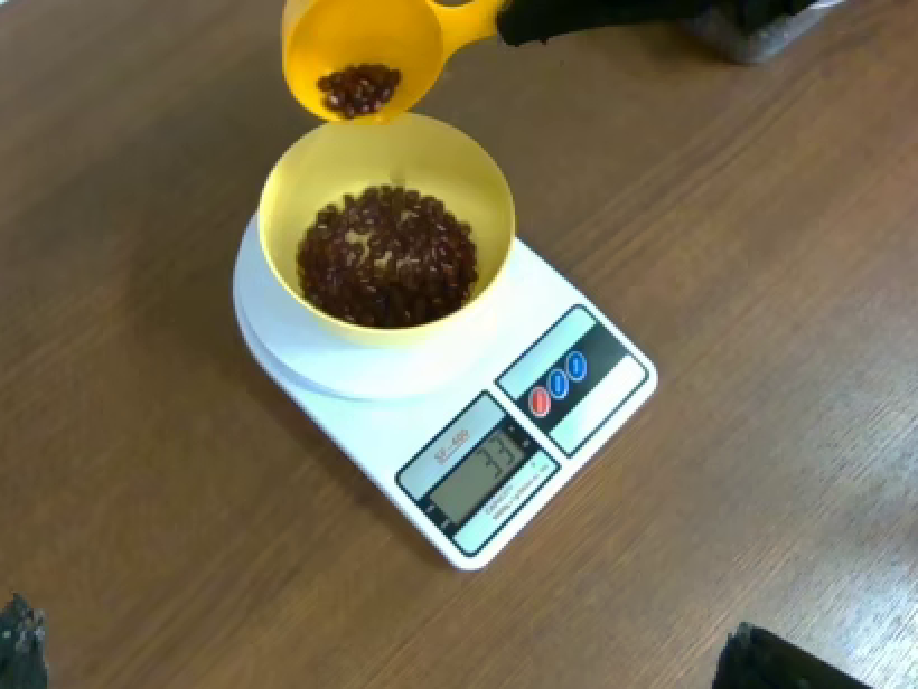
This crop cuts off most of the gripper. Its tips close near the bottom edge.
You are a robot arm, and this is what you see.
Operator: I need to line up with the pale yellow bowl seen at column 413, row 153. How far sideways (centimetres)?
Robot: Approximately 1.1 centimetres right.
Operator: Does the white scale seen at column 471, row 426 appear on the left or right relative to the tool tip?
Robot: Pretty sure it's right.
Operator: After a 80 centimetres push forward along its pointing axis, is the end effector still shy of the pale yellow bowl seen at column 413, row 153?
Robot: No.
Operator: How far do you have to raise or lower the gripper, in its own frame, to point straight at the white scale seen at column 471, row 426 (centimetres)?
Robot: Go 10.2 centimetres down.
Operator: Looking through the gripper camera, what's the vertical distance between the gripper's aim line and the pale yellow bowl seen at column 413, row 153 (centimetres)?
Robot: Go 2.3 centimetres up.
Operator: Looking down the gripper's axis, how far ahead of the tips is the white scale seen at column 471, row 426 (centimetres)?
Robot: About 25.9 centimetres, forward only.
